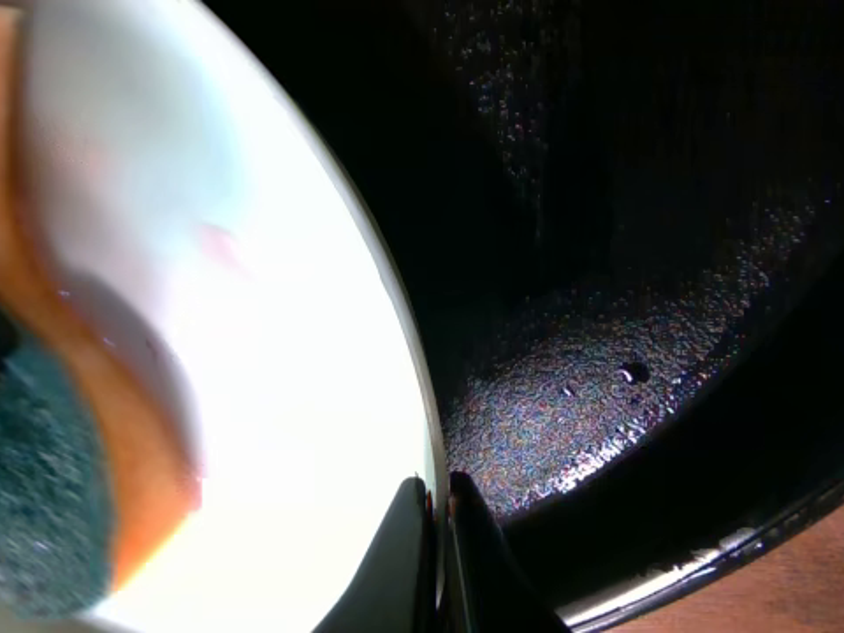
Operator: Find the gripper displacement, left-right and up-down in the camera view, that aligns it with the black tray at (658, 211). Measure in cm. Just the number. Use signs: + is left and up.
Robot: [-3.7, 4.8]
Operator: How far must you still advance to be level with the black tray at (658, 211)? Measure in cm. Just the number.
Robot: 1.7
